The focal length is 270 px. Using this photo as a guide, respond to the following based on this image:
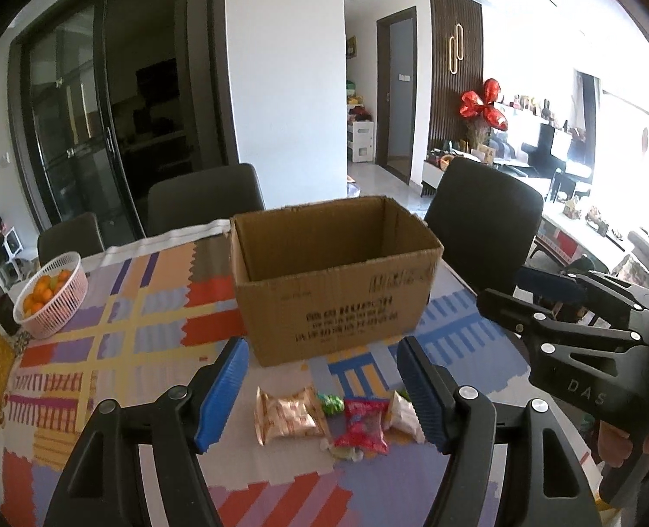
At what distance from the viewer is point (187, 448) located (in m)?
0.050

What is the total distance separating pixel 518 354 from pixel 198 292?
55.4 cm

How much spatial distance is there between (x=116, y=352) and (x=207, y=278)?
22.9 centimetres

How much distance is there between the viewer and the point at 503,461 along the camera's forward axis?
192 mm

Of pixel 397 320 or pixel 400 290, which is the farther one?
pixel 397 320

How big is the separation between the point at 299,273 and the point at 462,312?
27.7 centimetres

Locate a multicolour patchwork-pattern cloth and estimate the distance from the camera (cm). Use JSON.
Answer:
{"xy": [153, 324], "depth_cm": 38.3}

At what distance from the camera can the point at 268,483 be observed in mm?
205

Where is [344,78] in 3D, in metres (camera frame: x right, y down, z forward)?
(0.108, -0.974, 1.155)

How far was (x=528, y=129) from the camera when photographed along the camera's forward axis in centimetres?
229.1

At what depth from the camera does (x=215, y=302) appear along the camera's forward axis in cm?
42.8

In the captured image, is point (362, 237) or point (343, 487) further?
point (362, 237)

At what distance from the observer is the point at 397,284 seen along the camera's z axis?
11.32 inches

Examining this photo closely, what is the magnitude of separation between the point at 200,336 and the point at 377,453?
300 millimetres

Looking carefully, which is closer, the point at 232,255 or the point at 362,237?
the point at 232,255

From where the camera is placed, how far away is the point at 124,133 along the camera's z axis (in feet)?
7.890

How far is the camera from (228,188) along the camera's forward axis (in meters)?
0.745

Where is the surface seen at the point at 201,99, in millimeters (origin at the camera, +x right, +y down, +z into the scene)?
(-680, -918, 1159)
